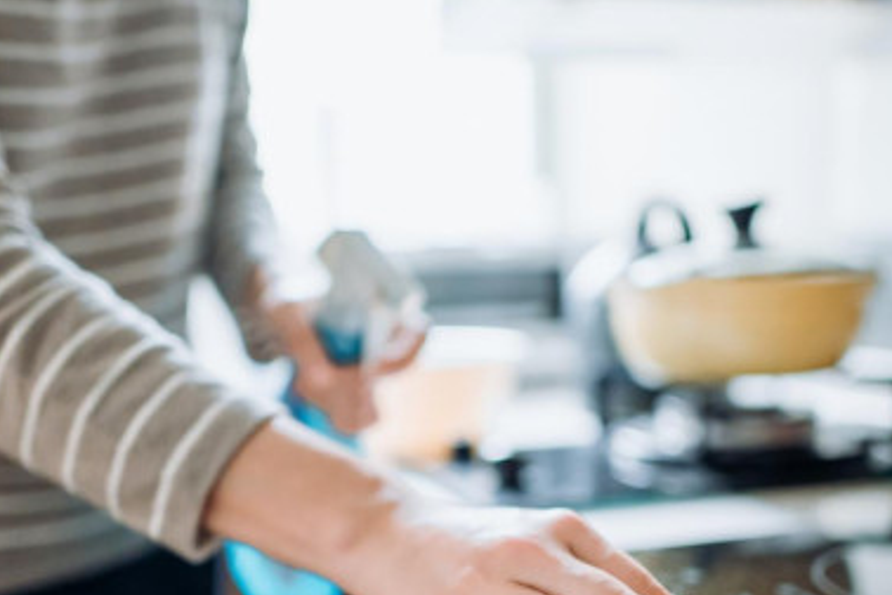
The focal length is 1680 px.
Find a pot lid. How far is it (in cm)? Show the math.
Position in the image: (723, 260)
Edge pixels: (638, 246), (867, 272)
Apparent size = √((867 - 638)² + (272 - 246)²) = 230 px
True size ≈ 18.6 cm
Depth = focal length × true size / apparent size = 1680 × 18.6 / 230 = 135.9 cm
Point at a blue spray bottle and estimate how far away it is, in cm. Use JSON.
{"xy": [345, 345], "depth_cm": 124.6}
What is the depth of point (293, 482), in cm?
88.3
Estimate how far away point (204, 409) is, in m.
0.894
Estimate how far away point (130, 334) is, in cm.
91.3
